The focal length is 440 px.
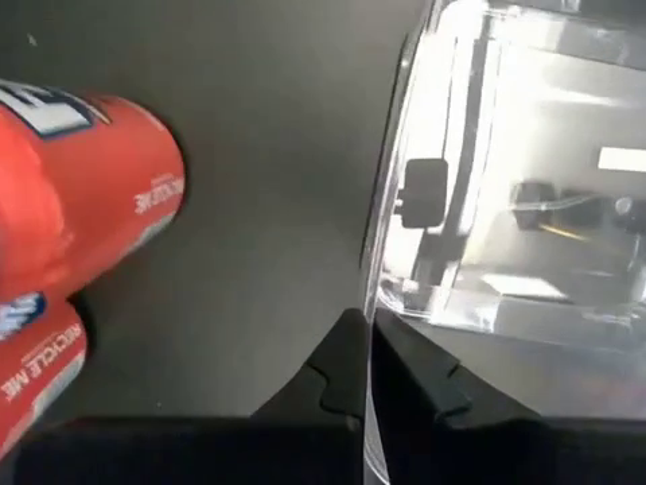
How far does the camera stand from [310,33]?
0.623 ft

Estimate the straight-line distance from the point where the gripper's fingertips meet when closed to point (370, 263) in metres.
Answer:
0.110

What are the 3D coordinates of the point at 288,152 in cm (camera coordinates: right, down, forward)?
(-1.6, -4.2, 20.4)

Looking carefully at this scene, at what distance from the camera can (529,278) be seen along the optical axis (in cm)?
22.1

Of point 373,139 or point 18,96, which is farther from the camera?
point 373,139

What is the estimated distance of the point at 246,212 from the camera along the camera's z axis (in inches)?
8.31

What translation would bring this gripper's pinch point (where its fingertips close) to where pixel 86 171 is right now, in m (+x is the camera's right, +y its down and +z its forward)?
(-0.078, -0.039, 0.014)

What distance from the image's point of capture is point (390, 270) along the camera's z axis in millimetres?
218

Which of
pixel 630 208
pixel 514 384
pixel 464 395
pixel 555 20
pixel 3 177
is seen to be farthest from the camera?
pixel 514 384

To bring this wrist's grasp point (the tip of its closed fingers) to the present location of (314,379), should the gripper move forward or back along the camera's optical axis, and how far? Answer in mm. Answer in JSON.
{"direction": "back", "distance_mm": 43}

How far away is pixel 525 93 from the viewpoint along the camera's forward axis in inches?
7.75

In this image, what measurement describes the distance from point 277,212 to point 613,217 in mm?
165

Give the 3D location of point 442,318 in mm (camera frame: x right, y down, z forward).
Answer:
(62, 39, 226)

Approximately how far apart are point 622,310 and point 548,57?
5.32 inches

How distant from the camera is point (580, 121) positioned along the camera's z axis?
0.658ft

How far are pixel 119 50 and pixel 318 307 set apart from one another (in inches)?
5.94

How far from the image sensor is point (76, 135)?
4.86 inches

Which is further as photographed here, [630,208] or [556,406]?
[556,406]

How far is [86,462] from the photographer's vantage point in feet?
0.115

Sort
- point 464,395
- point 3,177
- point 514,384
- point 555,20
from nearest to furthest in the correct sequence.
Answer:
1. point 464,395
2. point 3,177
3. point 555,20
4. point 514,384

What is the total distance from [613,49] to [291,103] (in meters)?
0.146

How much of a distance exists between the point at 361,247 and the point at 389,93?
0.240ft

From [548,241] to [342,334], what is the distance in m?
0.170

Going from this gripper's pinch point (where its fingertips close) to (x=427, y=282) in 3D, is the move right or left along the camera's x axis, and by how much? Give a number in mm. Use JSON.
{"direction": "right", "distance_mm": 42}

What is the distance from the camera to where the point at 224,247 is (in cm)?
21.6

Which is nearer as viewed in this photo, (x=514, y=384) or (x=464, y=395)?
(x=464, y=395)

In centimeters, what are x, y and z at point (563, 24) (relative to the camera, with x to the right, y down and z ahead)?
(10.6, -9.6, 19.0)
